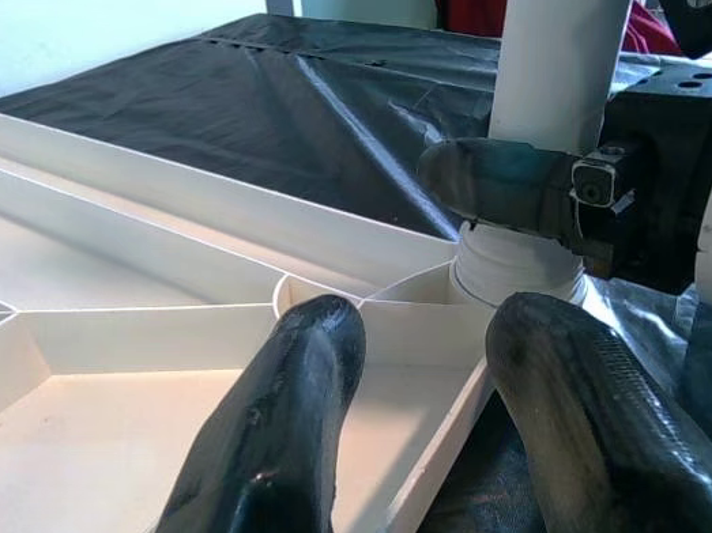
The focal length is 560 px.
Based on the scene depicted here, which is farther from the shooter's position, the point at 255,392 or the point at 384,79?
the point at 384,79

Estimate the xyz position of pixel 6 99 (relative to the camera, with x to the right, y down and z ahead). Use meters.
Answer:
(-0.317, -0.151, 0.520)

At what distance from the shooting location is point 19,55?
548 mm

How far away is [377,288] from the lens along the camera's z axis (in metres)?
0.255

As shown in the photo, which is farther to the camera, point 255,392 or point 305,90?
point 305,90

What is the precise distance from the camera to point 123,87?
1.786 ft

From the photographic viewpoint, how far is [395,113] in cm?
43.2

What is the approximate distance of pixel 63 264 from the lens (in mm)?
289

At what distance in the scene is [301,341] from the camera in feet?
0.265

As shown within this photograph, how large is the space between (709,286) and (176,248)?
207 millimetres

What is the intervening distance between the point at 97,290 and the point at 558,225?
8.42 inches

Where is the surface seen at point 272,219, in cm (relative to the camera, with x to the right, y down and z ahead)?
(-4.1, -2.3, 28.1)

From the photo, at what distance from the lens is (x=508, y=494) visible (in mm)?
166

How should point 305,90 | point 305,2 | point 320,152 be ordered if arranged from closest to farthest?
1. point 320,152
2. point 305,90
3. point 305,2

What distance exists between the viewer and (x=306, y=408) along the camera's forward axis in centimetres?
6.7

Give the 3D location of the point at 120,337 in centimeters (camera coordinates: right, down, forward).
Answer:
(-8.7, 2.7, 21.0)

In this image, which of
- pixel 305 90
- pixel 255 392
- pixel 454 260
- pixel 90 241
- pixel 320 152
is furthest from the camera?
pixel 305 90

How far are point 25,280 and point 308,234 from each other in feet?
0.458

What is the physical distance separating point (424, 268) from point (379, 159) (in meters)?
0.150

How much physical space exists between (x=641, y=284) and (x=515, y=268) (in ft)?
0.144

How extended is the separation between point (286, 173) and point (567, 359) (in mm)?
306

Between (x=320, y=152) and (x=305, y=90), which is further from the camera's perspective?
(x=305, y=90)

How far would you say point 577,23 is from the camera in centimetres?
15.1
